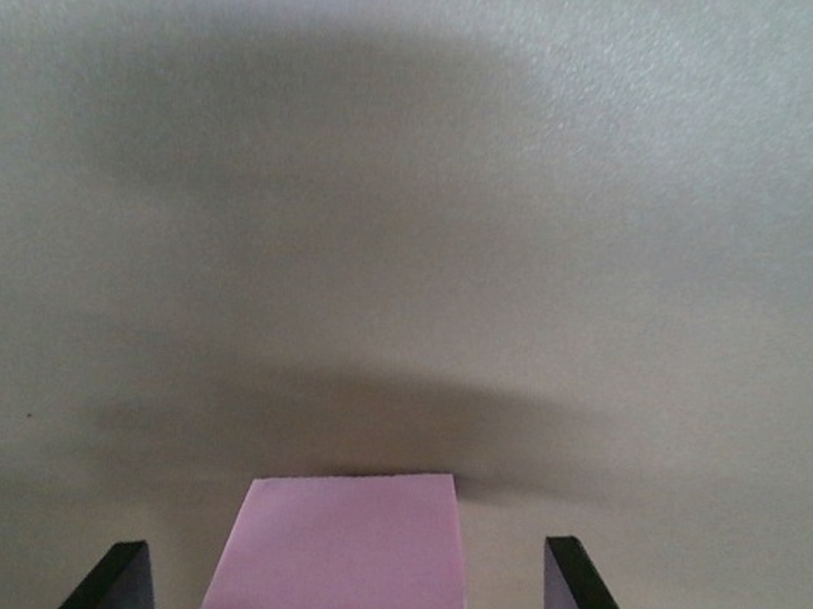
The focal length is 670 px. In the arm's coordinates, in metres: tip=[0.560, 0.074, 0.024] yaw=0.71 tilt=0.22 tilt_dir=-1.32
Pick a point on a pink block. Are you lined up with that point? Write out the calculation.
Pink block: at (340, 596)
Where the gripper would land: (350, 547)
Offset right in the image ≈ 0.002 m
Offset up in the image ≈ 0.005 m (measured in the arm's xy plane; from this camera angle, the point appears below the landing spot)
Image right, in the arm's axes = (cos(yaw), sin(yaw)) = (cos(0.71), sin(0.71)) = (0.758, 0.652)
Image up, in the arm's axes = (-sin(yaw), cos(yaw)) = (-0.652, 0.758)
Move = offset right * image right + offset up * image up = 0.002 * (0.758, 0.652) + 0.005 * (-0.652, 0.758) = (-0.002, 0.005) m
New position = tip + move = (0.560, 0.074) + (-0.002, 0.005) = (0.558, 0.079) m
Length of the move = sqrt((-0.002)^2 + 0.005^2) = 0.005 m
Lined up (within 0.02 m)? 0.005 < 0.02, so yes
